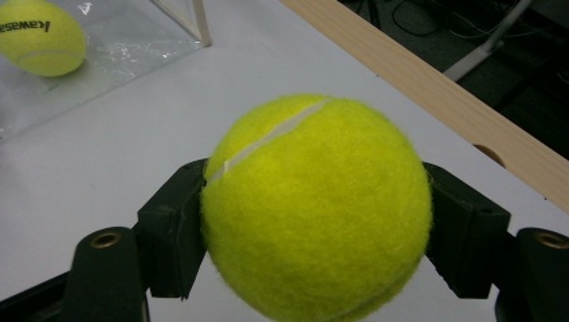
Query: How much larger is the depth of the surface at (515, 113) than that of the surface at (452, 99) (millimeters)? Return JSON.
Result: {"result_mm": 845}
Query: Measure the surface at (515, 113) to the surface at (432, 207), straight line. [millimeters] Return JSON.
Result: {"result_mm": 1461}
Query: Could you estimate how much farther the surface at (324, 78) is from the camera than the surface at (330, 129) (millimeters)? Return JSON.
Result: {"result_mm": 256}
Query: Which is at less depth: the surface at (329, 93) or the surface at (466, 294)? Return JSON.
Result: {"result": "surface at (466, 294)"}
